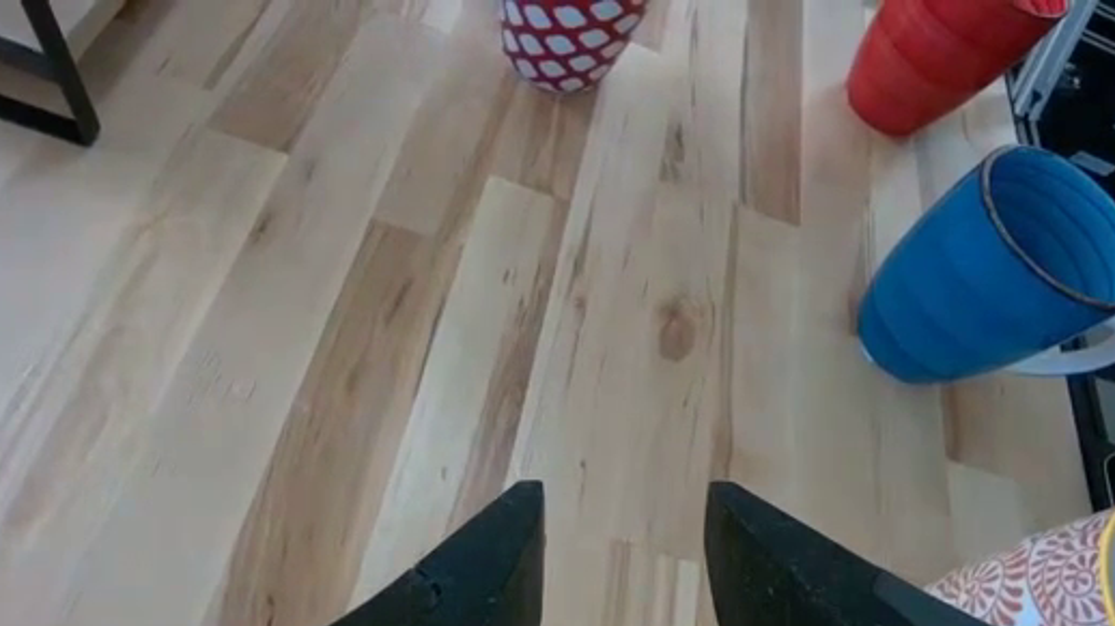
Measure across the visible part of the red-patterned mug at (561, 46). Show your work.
True span ≈ 6.5 cm
Edge pixels: (504, 46), (625, 46)
Span in pixels = 625 − 504 = 121 px
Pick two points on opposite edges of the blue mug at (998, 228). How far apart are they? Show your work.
True span ≈ 9.8 cm
Edge pixels: (995, 152), (1006, 367)
Span in pixels = √((1006 − 995)² + (367 − 152)²) = 215 px
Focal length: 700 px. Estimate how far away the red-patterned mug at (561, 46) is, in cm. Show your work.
Distance = focal length × true span / span in pixels = 700 × 6.5 / 121 = 37.6 cm
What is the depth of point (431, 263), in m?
0.32
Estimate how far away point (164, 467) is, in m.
0.25
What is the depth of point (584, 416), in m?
0.31
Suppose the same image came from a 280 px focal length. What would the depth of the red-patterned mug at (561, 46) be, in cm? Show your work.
Distance = focal length × true span / span in pixels = 280 × 6.5 / 121 = 15.0 cm
